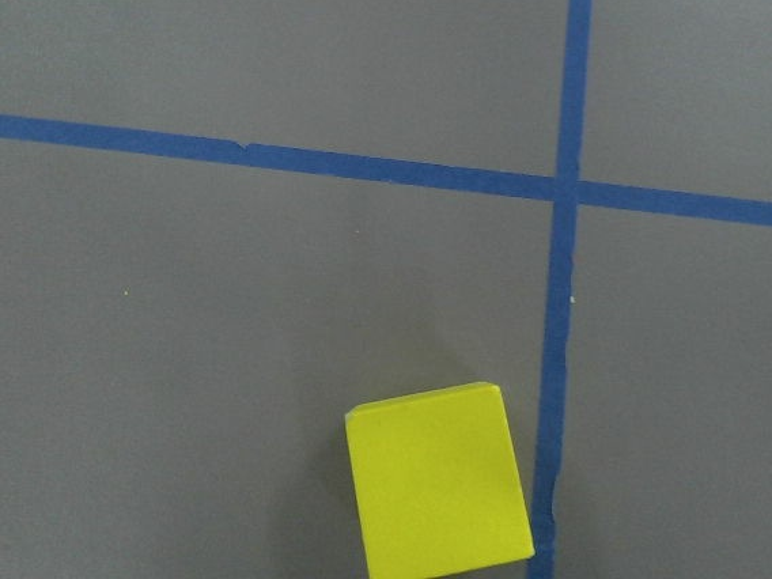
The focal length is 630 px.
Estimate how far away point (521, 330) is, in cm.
23.8
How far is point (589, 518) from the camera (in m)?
0.227
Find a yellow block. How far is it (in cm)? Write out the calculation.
Pixel: (436, 477)
Opposite edges: (358, 498), (515, 468)
Span in pixels = sqrt((515 - 358)**2 + (498 - 468)**2) = 160 px
Physical span ~ 5.0 cm
Depth = focal length * physical span / span in pixels = 630 * 5.0 / 160 = 19.7 cm
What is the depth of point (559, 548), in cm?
22.7
